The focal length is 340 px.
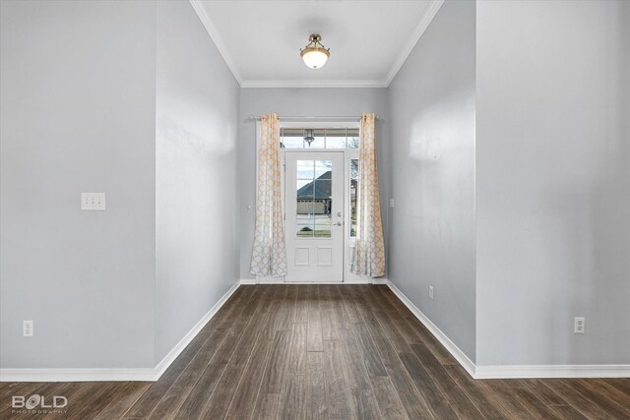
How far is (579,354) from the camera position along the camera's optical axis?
241 centimetres

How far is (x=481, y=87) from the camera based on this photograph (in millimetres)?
2355

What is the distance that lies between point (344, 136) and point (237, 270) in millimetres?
2543

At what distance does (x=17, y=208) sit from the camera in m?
2.29

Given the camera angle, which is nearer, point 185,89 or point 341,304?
point 185,89

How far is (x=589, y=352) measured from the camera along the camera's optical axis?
2412mm

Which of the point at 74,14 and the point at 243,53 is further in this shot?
the point at 243,53

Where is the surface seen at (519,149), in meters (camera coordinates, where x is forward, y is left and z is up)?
(2.37, -1.42, 0.42)

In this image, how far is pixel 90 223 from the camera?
2.30m

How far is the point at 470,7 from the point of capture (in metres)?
2.45

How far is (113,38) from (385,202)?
12.5ft

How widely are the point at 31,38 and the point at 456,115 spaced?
10.1ft

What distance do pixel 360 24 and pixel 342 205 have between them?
2.46 meters

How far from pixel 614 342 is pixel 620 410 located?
58cm

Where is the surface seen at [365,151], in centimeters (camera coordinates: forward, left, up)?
(496, -74, 84)

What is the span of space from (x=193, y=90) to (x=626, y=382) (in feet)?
13.1

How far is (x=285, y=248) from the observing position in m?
5.05

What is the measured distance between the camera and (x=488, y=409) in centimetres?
200

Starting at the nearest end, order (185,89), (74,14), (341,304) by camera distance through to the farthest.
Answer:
(74,14) < (185,89) < (341,304)

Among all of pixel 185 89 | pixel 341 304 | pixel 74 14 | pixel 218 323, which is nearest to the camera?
pixel 74 14

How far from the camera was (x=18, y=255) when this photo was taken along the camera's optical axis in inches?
90.0

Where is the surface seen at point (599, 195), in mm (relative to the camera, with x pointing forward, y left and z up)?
(2389, -1994, 103)

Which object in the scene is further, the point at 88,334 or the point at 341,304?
the point at 341,304
